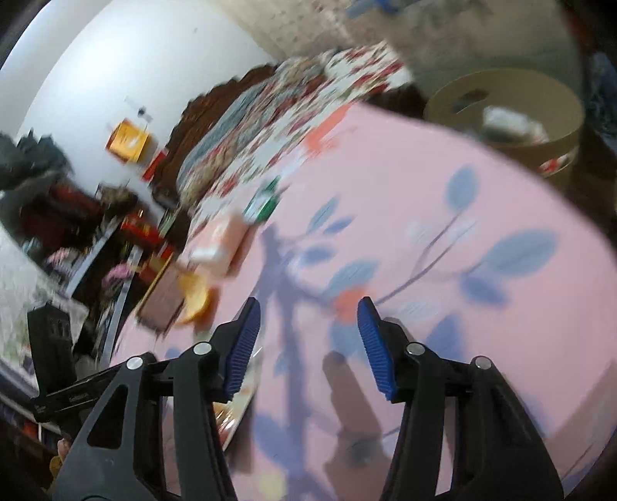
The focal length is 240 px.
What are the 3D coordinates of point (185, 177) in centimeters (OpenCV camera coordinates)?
(-99.6, -57.1, 170.4)

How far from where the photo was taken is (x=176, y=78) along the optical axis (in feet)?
5.346

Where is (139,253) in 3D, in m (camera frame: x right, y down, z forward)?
(-1.545, 0.054, 1.792)

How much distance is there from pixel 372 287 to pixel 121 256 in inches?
90.70

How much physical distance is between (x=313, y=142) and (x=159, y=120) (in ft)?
7.409

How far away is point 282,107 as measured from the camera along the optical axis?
4.223 feet

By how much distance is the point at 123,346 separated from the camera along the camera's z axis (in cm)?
52.5

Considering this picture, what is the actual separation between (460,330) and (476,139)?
152mm

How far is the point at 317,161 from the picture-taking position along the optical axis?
1.084ft

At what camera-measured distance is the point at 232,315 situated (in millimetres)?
227

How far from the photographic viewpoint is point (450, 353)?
0.092 metres

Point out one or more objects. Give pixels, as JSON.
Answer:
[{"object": "round cardboard bin", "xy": [501, 127]}]

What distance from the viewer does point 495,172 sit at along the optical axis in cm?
11.9

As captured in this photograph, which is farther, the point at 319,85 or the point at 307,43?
the point at 307,43

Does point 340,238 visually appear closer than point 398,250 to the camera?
No

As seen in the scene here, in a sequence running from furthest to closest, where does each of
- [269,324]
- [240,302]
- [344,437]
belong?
1. [240,302]
2. [269,324]
3. [344,437]

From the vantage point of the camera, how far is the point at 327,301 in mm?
164

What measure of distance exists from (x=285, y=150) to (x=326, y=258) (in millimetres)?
638
